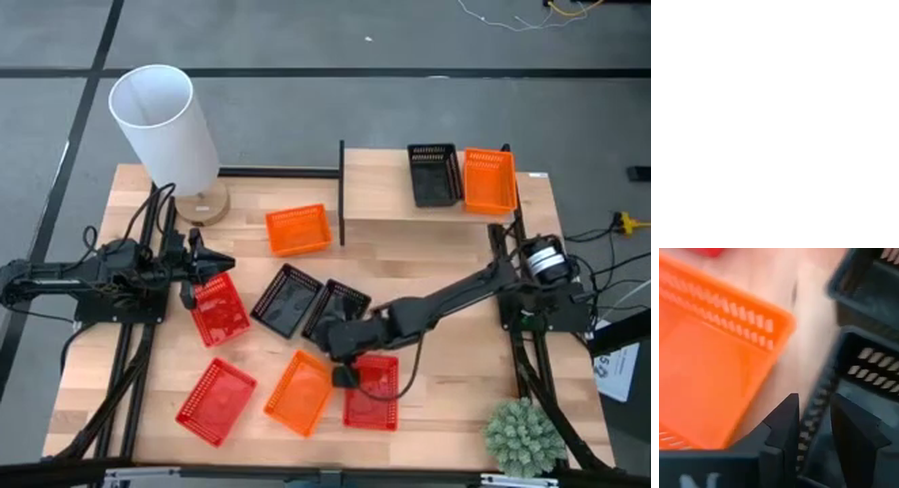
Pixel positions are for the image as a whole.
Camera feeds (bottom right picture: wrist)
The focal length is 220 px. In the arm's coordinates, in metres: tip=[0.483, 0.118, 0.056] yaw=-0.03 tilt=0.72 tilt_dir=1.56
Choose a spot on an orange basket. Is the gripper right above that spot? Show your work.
Orange basket: pixel (685, 361)
Where the gripper would land: (816, 410)
Gap right in the picture: about -0.110 m
Gap up in the picture: about 0.050 m
Picture right, in the arm's axes = (cos(yaw), sin(yaw)) = (cos(-0.03), sin(-0.03)) = (1.000, -0.030)
Picture up, in the arm's axes = (-sin(yaw), cos(yaw)) = (0.030, 1.000)
Move = gap right * picture right + gap up * picture up = -0.110 * (1.000, -0.030) + 0.050 * (0.030, 1.000) = (-0.108, 0.053) m
Target = tip + move = (0.483, 0.118) + (-0.108, 0.053) = (0.375, 0.171) m
Length of the move = sqrt((-0.108)^2 + 0.053^2) = 0.120 m
Lined up (within 0.02 m)? 0.120 >= 0.02, so no
